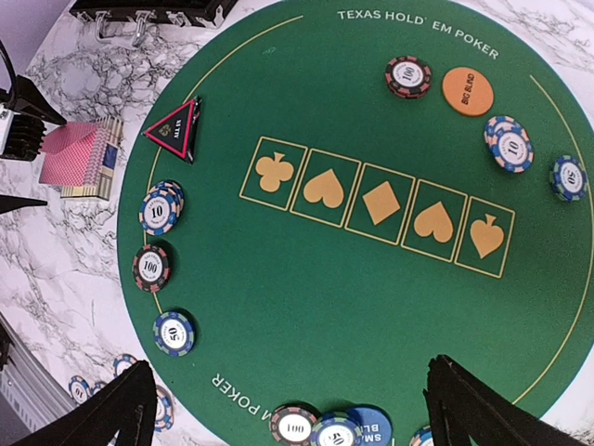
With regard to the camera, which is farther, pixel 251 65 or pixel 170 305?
pixel 251 65

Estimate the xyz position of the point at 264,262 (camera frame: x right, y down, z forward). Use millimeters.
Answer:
(-20, 33, 252)

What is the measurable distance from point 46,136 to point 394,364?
1.407 ft

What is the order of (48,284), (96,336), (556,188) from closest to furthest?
(556,188), (96,336), (48,284)

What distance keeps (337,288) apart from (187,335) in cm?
13.1

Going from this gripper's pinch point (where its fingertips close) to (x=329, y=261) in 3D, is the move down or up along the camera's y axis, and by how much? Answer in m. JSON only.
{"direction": "up", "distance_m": 0.021}

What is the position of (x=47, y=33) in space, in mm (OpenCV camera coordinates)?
(-446, -344, 401)

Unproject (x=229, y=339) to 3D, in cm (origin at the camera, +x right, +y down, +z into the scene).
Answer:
(-4.9, 9.7, 24.7)

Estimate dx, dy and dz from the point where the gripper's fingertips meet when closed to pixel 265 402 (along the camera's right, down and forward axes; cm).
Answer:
(-2.1, 9.7, 14.0)

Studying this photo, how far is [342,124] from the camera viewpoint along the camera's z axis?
25.7 centimetres

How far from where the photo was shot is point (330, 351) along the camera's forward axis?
230mm

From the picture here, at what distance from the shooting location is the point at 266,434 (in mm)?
228

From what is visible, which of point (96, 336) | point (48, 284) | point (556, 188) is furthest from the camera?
point (48, 284)

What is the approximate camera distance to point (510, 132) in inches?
8.52

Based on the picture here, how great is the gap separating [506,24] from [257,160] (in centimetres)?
30.2

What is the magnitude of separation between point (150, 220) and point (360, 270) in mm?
182

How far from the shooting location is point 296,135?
26.3cm

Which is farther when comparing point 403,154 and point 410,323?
point 403,154

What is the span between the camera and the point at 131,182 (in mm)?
292

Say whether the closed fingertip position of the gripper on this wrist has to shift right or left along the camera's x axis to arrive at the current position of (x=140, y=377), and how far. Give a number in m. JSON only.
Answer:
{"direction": "left", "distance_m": 0.047}

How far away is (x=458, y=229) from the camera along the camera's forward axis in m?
0.225

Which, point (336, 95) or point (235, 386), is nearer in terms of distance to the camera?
point (235, 386)

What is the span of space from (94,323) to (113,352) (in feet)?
0.125

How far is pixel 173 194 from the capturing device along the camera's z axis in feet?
0.875

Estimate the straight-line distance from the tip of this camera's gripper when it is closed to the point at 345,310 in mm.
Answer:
147

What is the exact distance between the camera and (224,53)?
294mm

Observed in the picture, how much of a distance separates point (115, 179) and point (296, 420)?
28.5 cm
